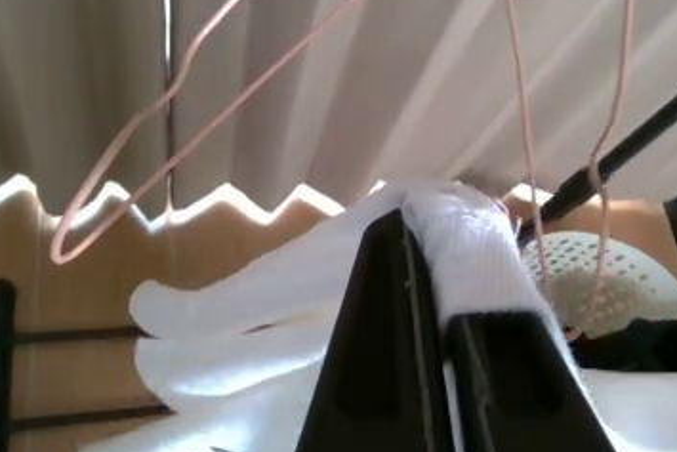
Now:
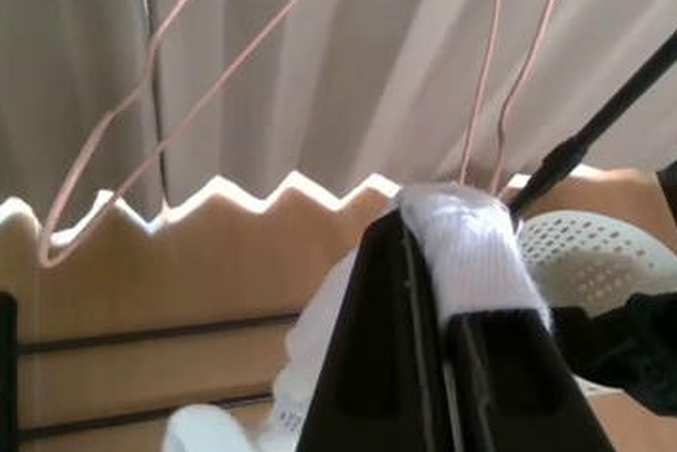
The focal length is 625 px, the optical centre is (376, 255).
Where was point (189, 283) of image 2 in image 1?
[192, 282]
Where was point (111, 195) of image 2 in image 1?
[122, 194]
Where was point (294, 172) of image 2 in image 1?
[302, 185]
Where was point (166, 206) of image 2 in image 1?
[171, 208]
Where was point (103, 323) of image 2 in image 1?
[103, 317]
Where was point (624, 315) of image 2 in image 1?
[624, 339]
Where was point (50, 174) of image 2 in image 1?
[59, 162]
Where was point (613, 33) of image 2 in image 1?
[632, 62]
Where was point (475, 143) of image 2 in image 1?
[486, 161]
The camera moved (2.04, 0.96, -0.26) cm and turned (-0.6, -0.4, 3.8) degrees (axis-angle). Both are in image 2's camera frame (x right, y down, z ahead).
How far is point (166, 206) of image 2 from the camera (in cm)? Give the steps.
In image 1: (171, 208)
Lens distortion: small
With the camera's turn undone = (171, 208) rotated by (0.6, 0.4, -3.8) degrees = (173, 215)
Parallax in y = 215 - 206 = 9 px, too small to triangulate
Depth by eye ≈ 135.0 cm
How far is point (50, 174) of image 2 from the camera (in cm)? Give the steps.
In image 1: (59, 162)
Lens distortion: small
With the camera's turn undone = (59, 162) rotated by (0.6, 0.4, -3.8) degrees = (58, 177)
Parallax in x = 58 - 50 = 8 px, too small to triangulate
Depth by eye ≈ 114.0 cm
